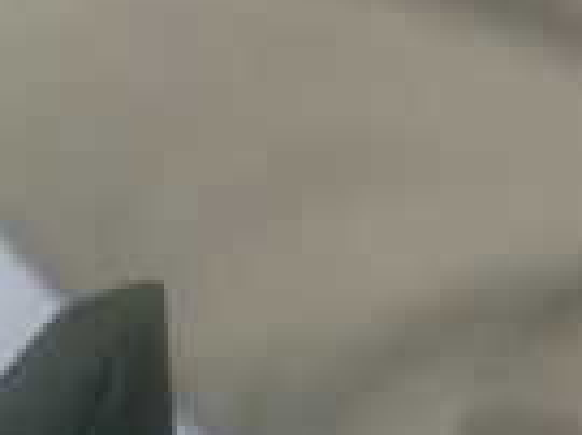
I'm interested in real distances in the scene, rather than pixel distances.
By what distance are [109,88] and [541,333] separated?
81 mm

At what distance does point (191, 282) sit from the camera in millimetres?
139

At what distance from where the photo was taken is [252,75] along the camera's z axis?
161mm

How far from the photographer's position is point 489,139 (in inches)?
5.96

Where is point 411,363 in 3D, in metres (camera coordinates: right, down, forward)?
(0.017, 0.021, 0.130)

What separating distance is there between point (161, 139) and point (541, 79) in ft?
0.211

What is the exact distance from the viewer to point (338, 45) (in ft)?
0.537

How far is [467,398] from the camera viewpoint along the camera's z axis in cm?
12.7

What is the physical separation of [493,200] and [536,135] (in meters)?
0.015

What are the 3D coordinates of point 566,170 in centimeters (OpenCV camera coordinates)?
(4.4, -0.7, 14.8)

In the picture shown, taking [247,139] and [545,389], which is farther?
[247,139]

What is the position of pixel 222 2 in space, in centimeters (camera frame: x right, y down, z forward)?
(-1.2, -3.8, 17.0)

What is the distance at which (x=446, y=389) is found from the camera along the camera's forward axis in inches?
5.03

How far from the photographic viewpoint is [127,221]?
145 mm

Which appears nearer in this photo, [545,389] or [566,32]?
[545,389]

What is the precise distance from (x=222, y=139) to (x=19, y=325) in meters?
0.043

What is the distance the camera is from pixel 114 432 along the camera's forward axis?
0.266 feet

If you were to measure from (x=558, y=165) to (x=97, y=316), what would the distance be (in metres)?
0.084

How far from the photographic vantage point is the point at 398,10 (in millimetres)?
167
